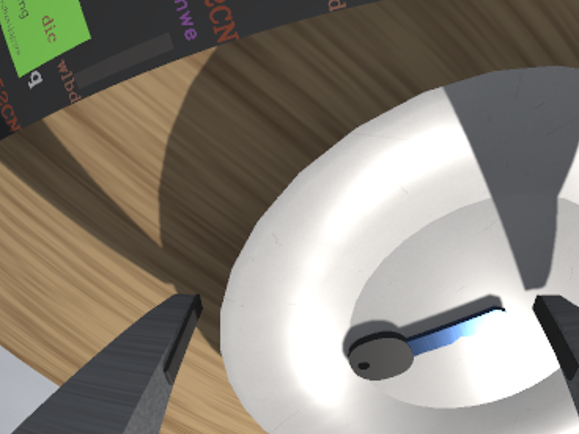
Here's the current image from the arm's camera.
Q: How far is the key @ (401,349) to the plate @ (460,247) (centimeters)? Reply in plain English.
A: Close to 3.9 cm.
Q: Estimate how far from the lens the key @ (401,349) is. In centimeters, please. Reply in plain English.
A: It's roughly 12.3 cm from the lens.
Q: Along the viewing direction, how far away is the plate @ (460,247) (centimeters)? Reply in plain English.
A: The camera is 10.7 cm from the plate @ (460,247).
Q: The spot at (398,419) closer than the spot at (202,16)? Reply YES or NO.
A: NO
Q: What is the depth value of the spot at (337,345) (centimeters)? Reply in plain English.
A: 12.6 cm.
